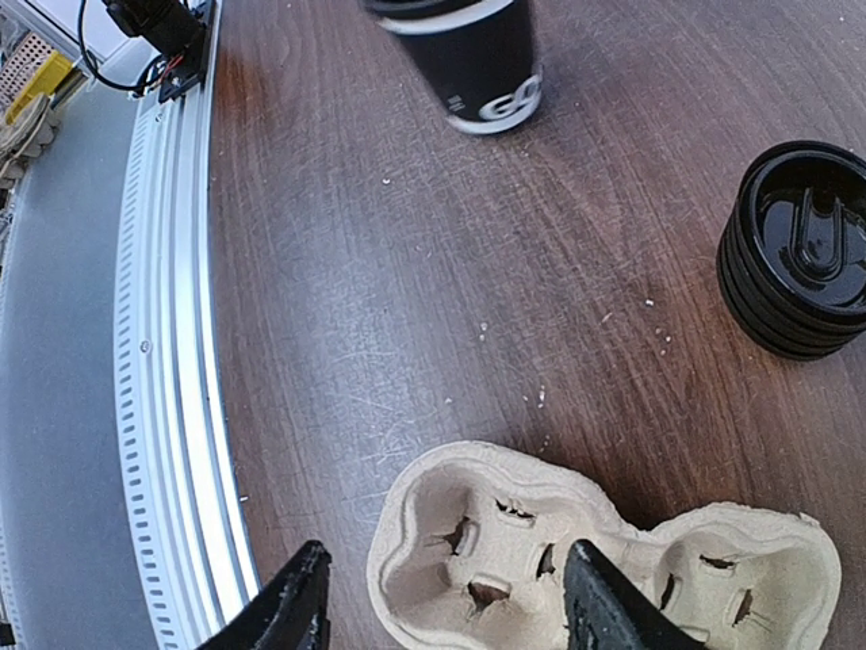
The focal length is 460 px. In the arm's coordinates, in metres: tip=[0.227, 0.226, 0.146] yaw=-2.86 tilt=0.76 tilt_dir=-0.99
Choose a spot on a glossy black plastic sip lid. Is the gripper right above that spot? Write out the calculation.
Glossy black plastic sip lid: pixel (792, 249)
Where the gripper would land: (517, 510)
Error right in the picture ≈ 0.138 m
Error up in the picture ≈ 0.102 m
Picture right, in the arm's axes = (cos(yaw), sin(yaw)) = (cos(-2.86), sin(-2.86)) = (-0.961, -0.278)
Picture up, in the arm's axes = (-sin(yaw), cos(yaw)) = (0.278, -0.961)
Move = error right × picture right + error up × picture up = 0.138 × (-0.961, -0.278) + 0.102 × (0.278, -0.961) = (-0.104, -0.136) m
Target = tip + move = (0.227, 0.226) + (-0.104, -0.136) = (0.123, 0.090) m
Length of the move = √((-0.104)² + (-0.136)²) = 0.171 m
Lined up (within 0.02 m)? 0.171 ≥ 0.02, so no
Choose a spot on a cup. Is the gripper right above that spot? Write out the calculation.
Cup: pixel (470, 48)
Where the gripper would land: (517, 510)
Error right in the picture ≈ 0.003 m
Error up in the picture ≈ 0.211 m
Picture right, in the arm's axes = (cos(yaw), sin(yaw)) = (cos(-2.86), sin(-2.86)) = (-0.961, -0.278)
Picture up, in the arm's axes = (-sin(yaw), cos(yaw)) = (0.278, -0.961)
Move = error right × picture right + error up × picture up = 0.003 × (-0.961, -0.278) + 0.211 × (0.278, -0.961) = (0.056, -0.204) m
Target = tip + move = (0.227, 0.226) + (0.056, -0.204) = (0.283, 0.022) m
Length of the move = √(0.056² + (-0.204)²) = 0.212 m
Lined up (within 0.02 m)? 0.212 ≥ 0.02, so no
